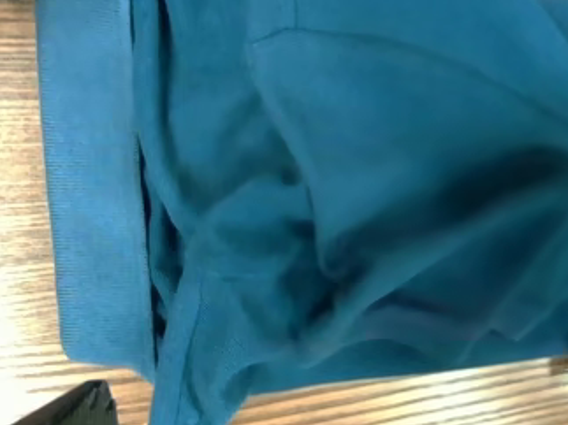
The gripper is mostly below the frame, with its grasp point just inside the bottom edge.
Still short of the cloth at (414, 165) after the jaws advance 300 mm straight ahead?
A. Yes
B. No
B
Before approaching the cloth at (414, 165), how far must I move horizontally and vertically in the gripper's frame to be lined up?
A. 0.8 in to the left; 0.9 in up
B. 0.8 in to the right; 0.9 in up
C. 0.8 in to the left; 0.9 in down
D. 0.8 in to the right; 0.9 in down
D
